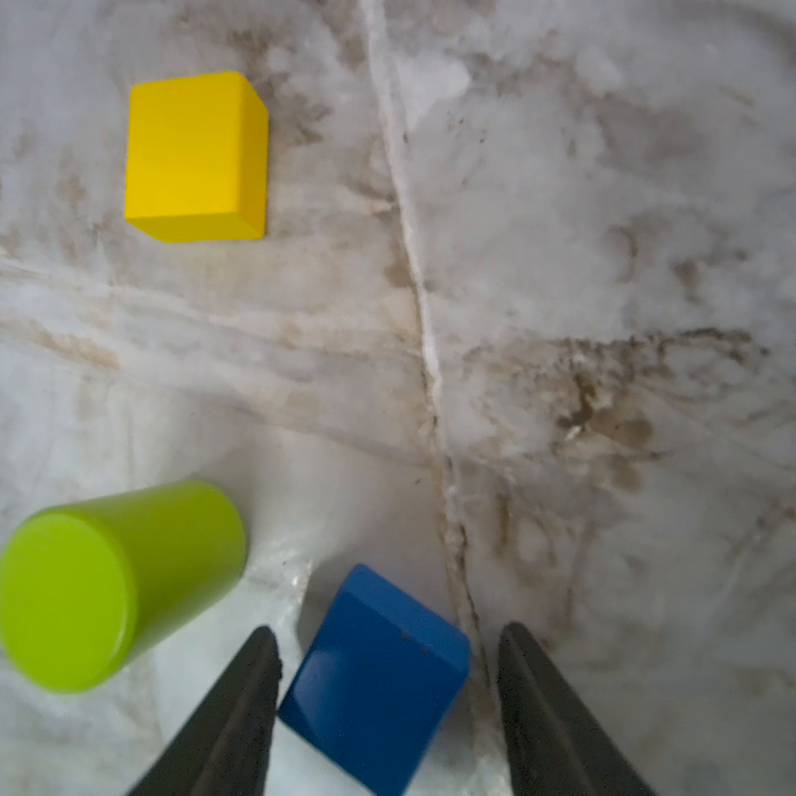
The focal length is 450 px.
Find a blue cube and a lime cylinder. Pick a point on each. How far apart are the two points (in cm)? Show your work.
Blue cube: at (377, 675), depth ≈ 8.9 cm
Lime cylinder: at (106, 586), depth ≈ 7.5 cm
Gap across the image ≈ 5.0 cm
Depth gap = 8.9 - 7.5 = 1.4 cm
Straight-line distance = √(gap across the image² + depth gap²) = √(5.0² + 1.4²) = 5.2 cm
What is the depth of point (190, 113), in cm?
10.2
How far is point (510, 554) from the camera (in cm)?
9.9
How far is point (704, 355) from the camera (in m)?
0.09
